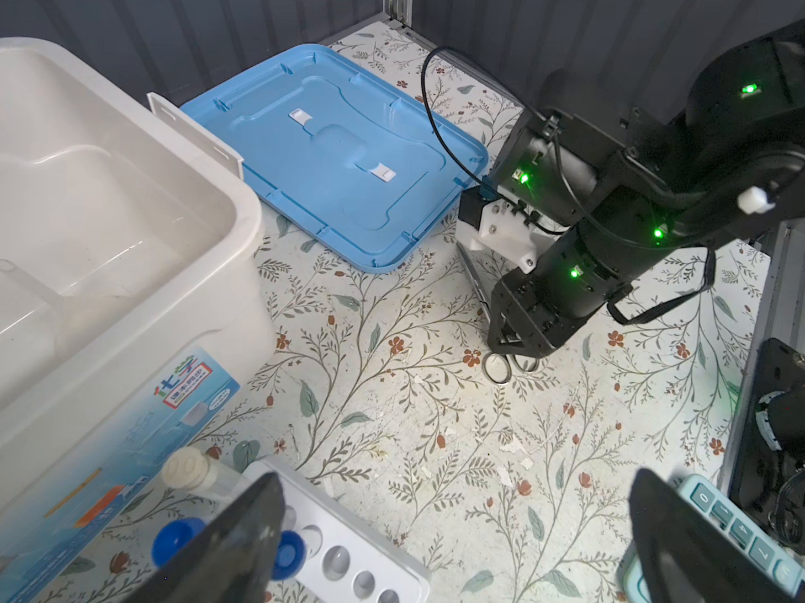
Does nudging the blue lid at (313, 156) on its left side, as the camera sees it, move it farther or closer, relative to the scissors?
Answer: closer
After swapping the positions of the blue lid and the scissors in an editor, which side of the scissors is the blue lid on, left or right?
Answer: right
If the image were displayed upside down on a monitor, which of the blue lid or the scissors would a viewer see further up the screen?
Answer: the scissors
